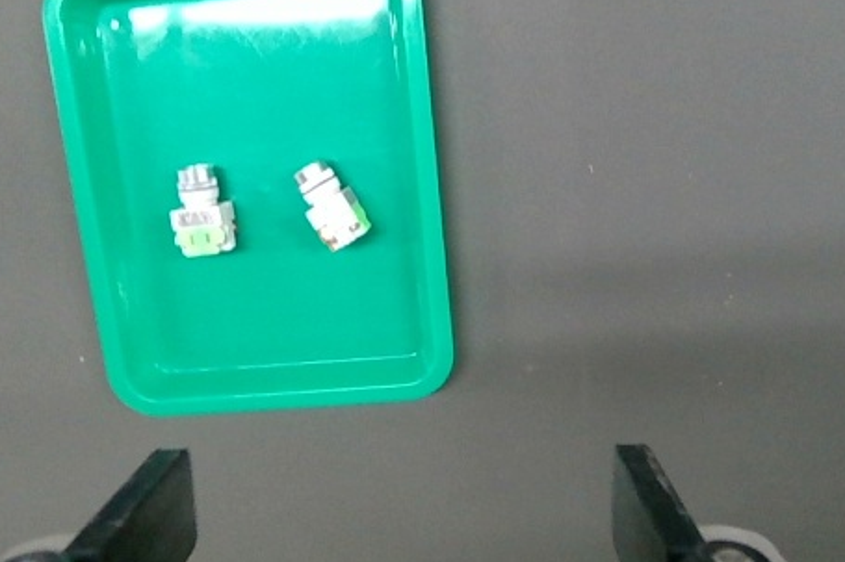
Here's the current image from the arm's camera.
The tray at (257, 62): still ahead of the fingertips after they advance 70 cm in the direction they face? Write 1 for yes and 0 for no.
0
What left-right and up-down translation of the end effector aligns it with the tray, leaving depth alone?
left: 13.2 cm and up: 14.7 cm
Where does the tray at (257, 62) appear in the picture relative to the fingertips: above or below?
above
